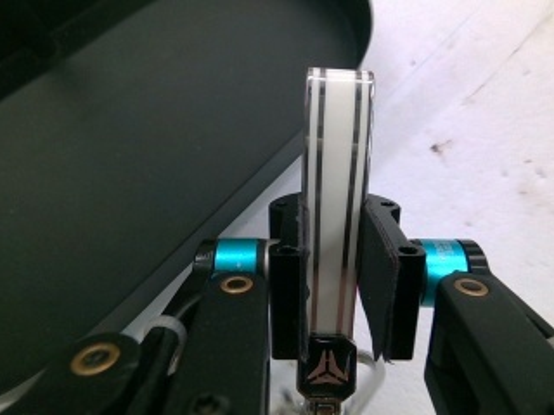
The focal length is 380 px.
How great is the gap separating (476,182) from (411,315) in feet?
0.480

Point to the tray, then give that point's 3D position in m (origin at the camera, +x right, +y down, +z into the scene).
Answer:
[101, 189], at (-0.086, -0.009, 0.188)

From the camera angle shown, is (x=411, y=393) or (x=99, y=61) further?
(x=99, y=61)

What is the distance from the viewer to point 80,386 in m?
0.050

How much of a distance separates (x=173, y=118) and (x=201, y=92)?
0.071 ft

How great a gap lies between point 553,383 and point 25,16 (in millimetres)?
244

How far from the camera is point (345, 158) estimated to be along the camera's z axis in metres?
0.088

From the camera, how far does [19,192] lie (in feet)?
0.610

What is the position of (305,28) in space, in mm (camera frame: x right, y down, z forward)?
(18, -109, 227)

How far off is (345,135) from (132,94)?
0.159 m

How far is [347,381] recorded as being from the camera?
97 mm

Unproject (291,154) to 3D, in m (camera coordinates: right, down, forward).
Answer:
(0.007, -0.026, 0.183)

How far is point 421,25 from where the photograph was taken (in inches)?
9.21

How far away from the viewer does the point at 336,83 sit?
0.085 meters

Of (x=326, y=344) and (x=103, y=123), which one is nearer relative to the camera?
(x=326, y=344)

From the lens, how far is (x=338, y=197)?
9.0 cm

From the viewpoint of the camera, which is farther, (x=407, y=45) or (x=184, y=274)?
(x=407, y=45)

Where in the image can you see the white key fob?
(334, 215)

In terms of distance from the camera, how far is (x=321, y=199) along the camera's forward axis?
0.090 metres
